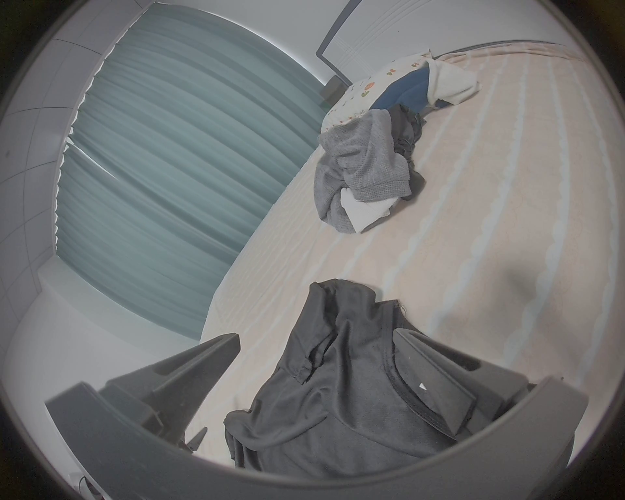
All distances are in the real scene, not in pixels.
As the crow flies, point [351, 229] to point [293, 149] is 128.6 cm.
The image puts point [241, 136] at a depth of 112.3 cm.
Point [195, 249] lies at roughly 143.3 cm from the camera.
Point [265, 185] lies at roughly 135.8 cm from the camera.
